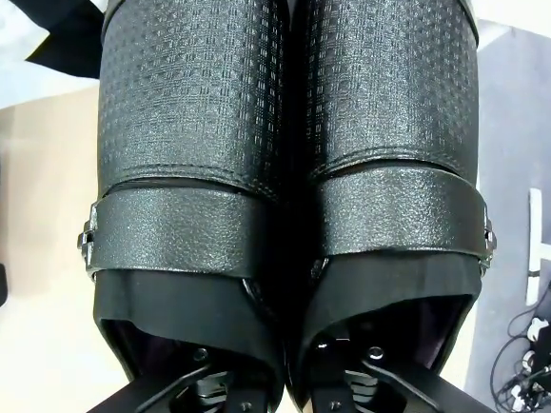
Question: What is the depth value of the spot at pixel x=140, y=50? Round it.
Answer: 10cm

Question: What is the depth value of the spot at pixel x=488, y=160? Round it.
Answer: 115cm

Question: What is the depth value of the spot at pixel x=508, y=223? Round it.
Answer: 116cm

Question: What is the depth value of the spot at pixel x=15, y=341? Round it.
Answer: 29cm

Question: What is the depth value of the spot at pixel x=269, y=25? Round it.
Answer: 10cm

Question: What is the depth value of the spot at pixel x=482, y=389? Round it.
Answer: 119cm

